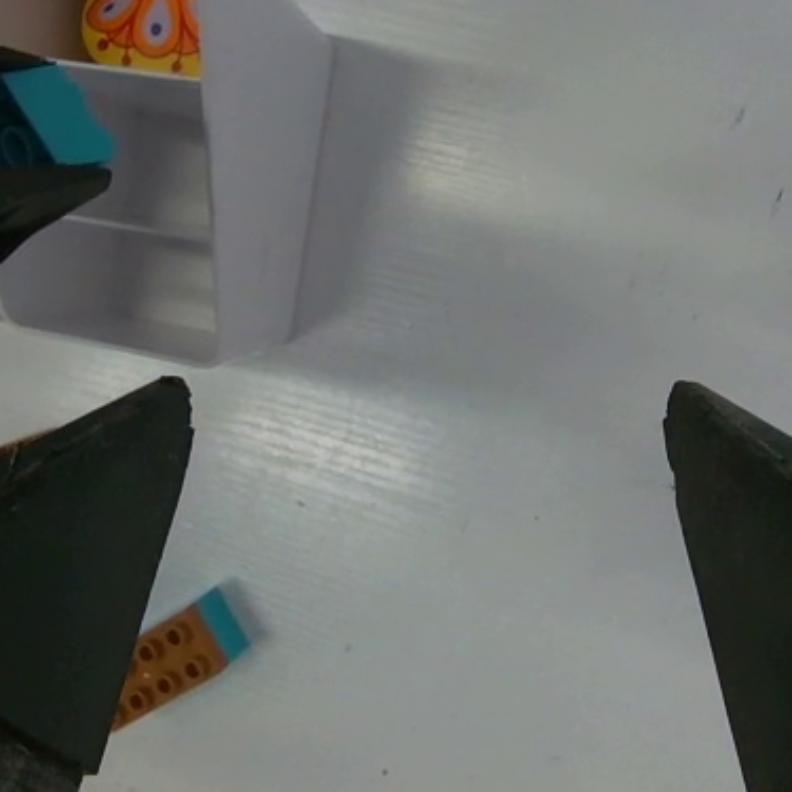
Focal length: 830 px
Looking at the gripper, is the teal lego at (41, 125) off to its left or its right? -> Left.
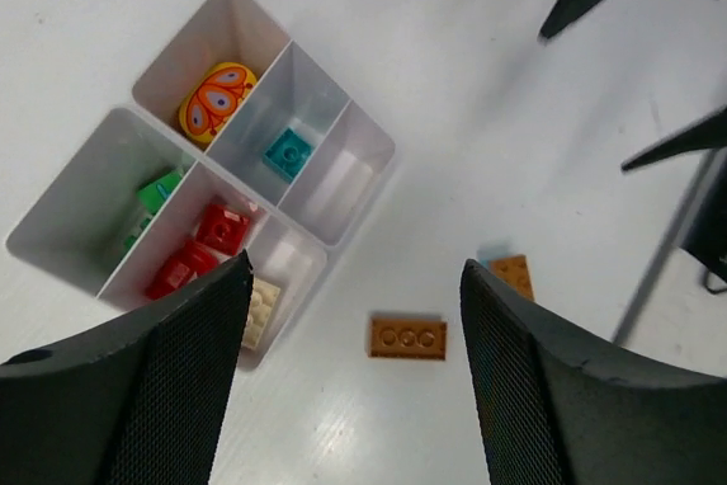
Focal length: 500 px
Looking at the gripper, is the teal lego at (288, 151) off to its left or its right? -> Left.
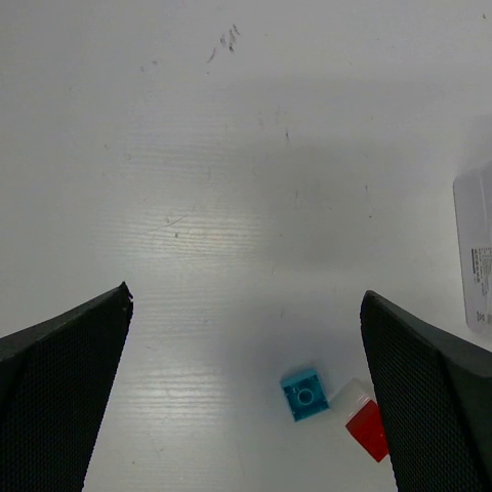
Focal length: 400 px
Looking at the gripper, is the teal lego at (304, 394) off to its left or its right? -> Right.
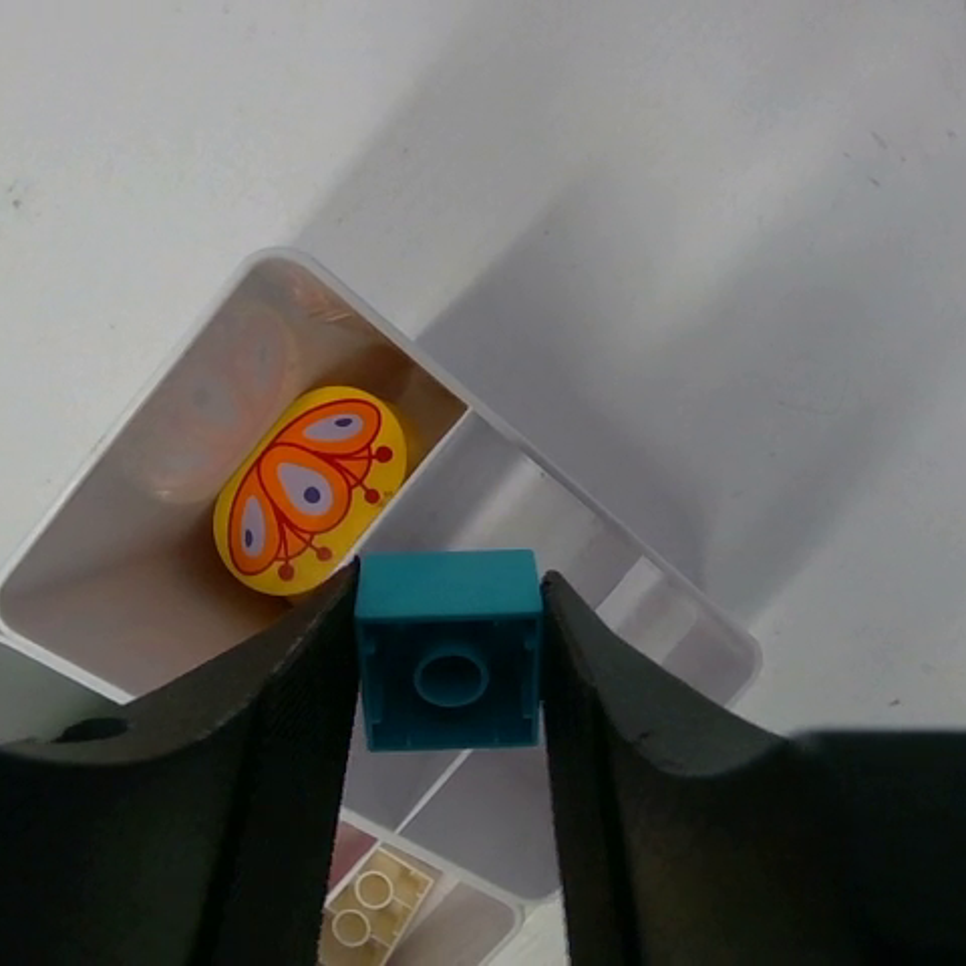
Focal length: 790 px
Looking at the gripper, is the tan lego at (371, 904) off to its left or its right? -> Left.
